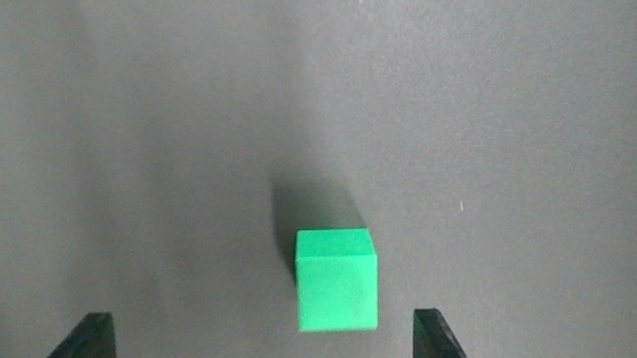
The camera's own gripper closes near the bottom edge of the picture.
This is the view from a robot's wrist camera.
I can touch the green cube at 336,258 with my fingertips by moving 3 cm right, 1 cm up and 6 cm forward.
